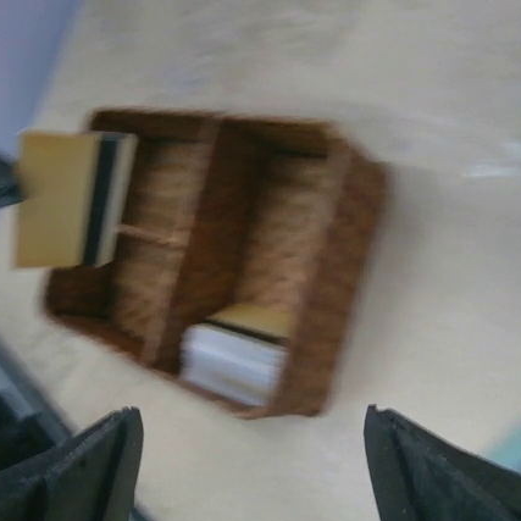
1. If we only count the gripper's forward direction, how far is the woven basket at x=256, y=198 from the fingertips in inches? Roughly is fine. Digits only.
11
